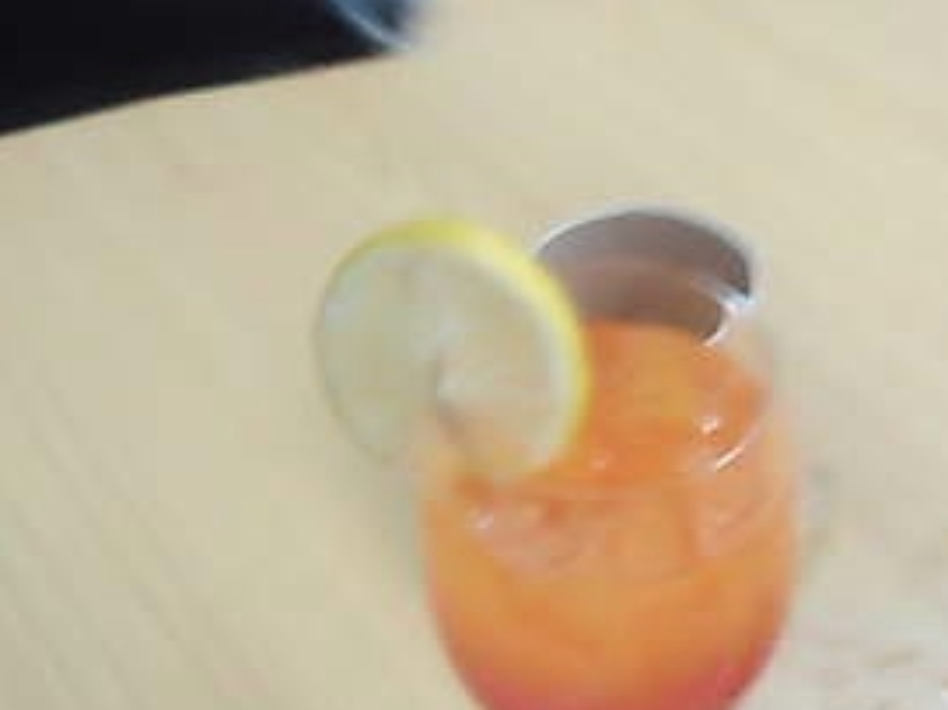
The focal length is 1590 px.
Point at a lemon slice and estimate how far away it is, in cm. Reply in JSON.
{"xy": [449, 337], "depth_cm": 29.9}
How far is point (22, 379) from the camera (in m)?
0.605
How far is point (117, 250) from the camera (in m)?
0.660
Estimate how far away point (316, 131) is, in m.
0.715
